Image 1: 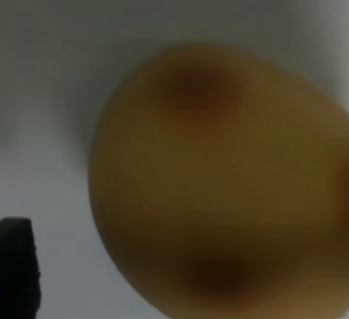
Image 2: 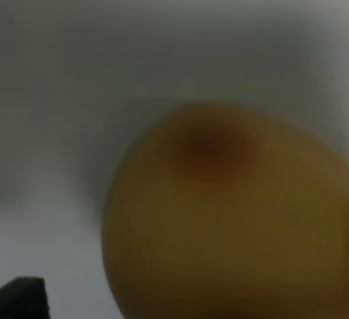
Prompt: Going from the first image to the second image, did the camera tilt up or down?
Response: up

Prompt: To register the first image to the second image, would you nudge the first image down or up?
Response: down

